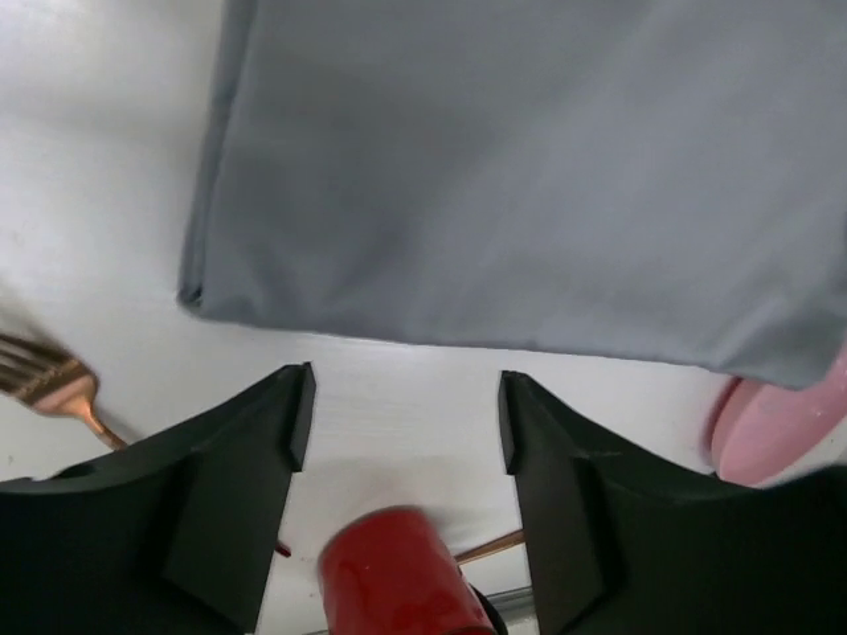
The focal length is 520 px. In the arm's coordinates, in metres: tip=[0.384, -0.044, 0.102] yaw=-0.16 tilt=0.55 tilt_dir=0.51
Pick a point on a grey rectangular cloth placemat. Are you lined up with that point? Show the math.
Grey rectangular cloth placemat: pixel (596, 177)
Spot straight below the gripper: (321, 264)
Error right in the image ≈ 0.140 m
Error up in the image ≈ 0.020 m
Image right, in the arm's axes = (cos(yaw), sin(yaw)) = (cos(-0.16), sin(-0.16)) = (0.987, -0.159)
Image up, in the arm's axes = (-sin(yaw), cos(yaw)) = (0.159, 0.987)
Move = error right * image right + error up * image up = 0.140 * (0.987, -0.159) + 0.020 * (0.159, 0.987) = (0.141, -0.003) m
Goal = tip + move = (0.384, -0.044) + (0.141, -0.003) = (0.525, -0.047) m
Length of the move = sqrt(0.141^2 + (-0.003)^2) = 0.141 m
Lined up (within 0.02 m)? 0.141 >= 0.02, so no
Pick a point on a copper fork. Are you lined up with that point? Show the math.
Copper fork: pixel (43, 376)
Spot straight below the gripper: (321, 264)
Error right in the image ≈ -0.108 m
Error up in the image ≈ -0.026 m
Image right, in the arm's axes = (cos(yaw), sin(yaw)) = (cos(-0.16), sin(-0.16)) = (0.987, -0.159)
Image up, in the arm's axes = (-sin(yaw), cos(yaw)) = (0.159, 0.987)
Move = error right * image right + error up * image up = -0.108 * (0.987, -0.159) + (-0.026) * (0.159, 0.987) = (-0.111, -0.008) m
Goal = tip + move = (0.384, -0.044) + (-0.111, -0.008) = (0.273, -0.052) m
Length of the move = sqrt((-0.111)^2 + (-0.008)^2) = 0.111 m
Lined up (within 0.02 m)? 0.111 >= 0.02, so no
